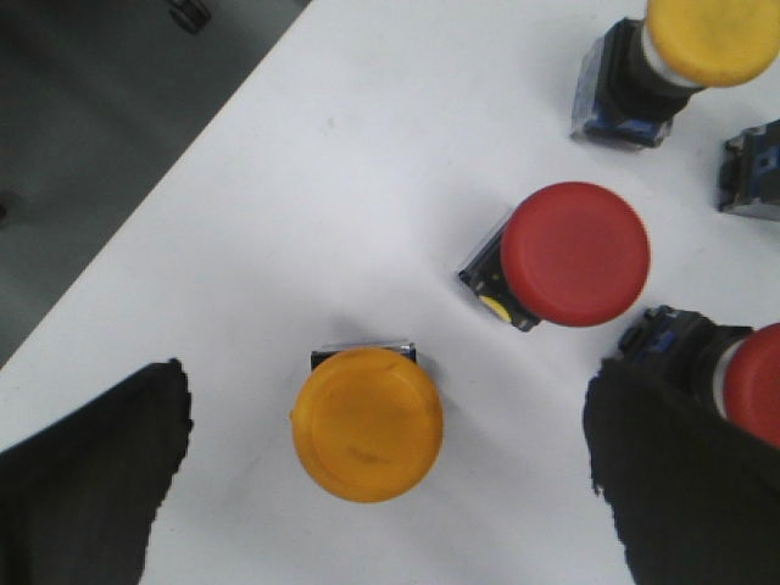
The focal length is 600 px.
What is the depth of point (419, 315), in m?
0.226
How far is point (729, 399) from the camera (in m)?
0.154
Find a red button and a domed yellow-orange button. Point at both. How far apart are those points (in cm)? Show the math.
Red button: at (575, 246), depth ~ 15.3 cm
Domed yellow-orange button: at (367, 417), depth ~ 15.0 cm
Gap in the image plane ~ 6.8 cm
Depth gap = 15.3 - 15.0 = 0.3 cm
Distance = sqrt(gap in the image plane**2 + depth gap**2) = sqrt(6.8**2 + 0.3**2) = 6.8 cm
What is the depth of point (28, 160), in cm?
94.5
